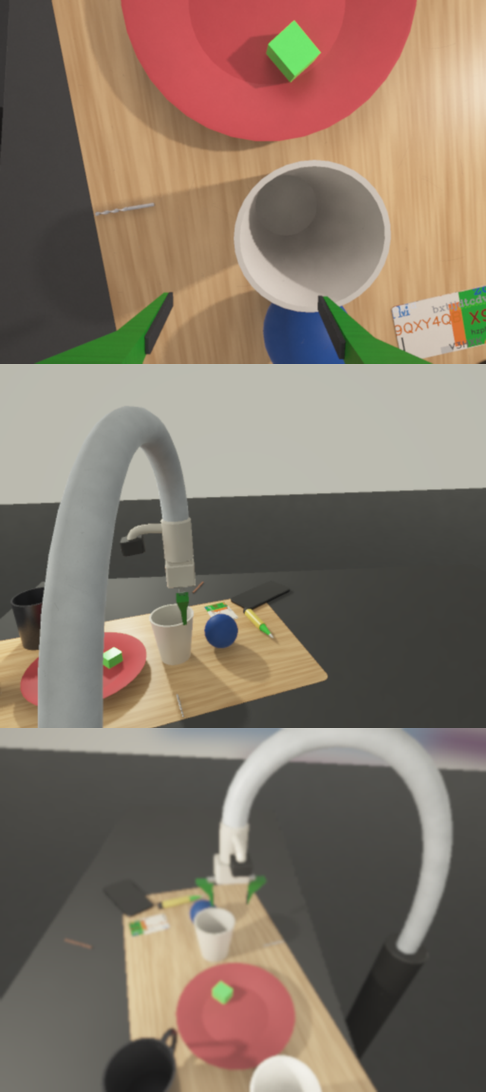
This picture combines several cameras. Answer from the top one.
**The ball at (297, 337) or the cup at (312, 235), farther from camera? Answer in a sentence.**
The cup, it's more distant.

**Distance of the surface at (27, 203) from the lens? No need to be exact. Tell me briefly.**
23 cm.

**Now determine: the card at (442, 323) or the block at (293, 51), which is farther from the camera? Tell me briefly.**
The card.

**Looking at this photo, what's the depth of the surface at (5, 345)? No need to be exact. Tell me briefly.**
Depth: 25 cm.

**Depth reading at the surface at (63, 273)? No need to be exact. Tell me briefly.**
24 cm.

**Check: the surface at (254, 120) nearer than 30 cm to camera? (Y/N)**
Y.

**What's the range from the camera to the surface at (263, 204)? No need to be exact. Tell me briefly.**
23 cm from the camera.

